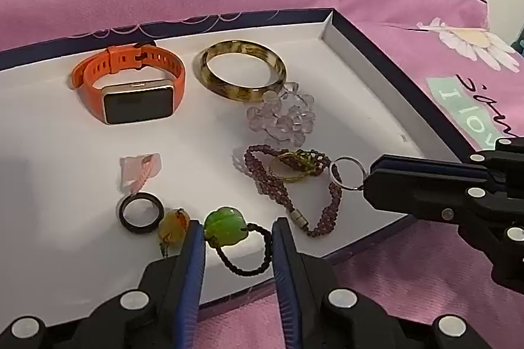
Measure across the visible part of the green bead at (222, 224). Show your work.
Real span ≈ 1.4 cm
Endpoints: (215, 210), (232, 244)
Apparent span = √((232 − 215)² + (244 − 210)²) = 38 px
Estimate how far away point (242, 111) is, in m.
0.234
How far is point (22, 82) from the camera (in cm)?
21.6
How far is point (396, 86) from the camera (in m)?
0.254
